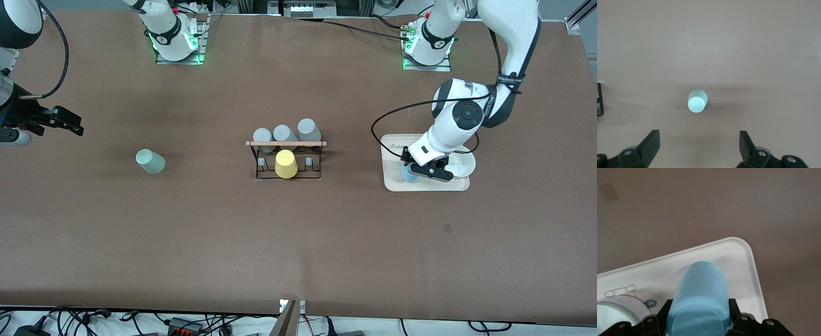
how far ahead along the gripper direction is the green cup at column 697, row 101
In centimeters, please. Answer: 28.7
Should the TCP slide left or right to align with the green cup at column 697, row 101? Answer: left
